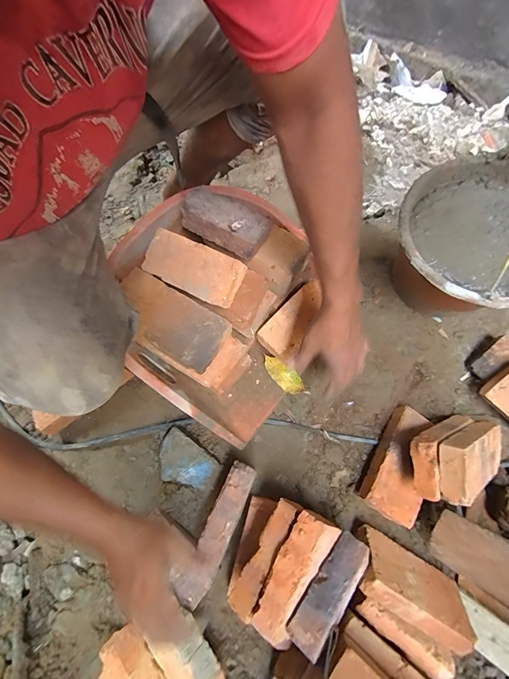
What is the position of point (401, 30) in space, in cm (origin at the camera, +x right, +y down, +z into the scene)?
(46.5, -97.6, 98.9)

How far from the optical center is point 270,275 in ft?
1.854

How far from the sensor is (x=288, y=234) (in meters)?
0.598

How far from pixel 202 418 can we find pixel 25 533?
1.371 ft

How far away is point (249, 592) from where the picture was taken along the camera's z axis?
42.9 cm

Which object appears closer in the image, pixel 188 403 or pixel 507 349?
pixel 188 403

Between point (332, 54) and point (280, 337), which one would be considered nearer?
point (332, 54)

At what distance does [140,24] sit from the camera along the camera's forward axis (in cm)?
22.8

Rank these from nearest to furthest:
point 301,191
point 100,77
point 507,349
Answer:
point 100,77 < point 301,191 < point 507,349

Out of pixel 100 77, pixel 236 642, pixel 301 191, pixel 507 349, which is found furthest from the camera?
pixel 507 349

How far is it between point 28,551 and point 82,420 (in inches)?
9.79

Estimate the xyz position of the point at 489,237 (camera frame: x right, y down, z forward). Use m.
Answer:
(0.409, -0.176, 0.543)

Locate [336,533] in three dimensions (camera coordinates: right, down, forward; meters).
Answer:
(0.119, 0.284, 0.452)

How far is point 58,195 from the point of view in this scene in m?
0.317

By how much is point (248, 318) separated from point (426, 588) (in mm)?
527

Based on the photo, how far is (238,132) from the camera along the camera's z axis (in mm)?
501

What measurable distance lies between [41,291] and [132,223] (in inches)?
23.47

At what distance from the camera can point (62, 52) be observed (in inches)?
9.02

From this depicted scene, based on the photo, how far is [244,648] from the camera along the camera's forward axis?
0.516m

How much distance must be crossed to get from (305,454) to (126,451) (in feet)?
1.158

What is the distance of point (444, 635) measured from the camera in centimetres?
47.1

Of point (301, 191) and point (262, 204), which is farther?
point (262, 204)

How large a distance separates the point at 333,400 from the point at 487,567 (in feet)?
1.083
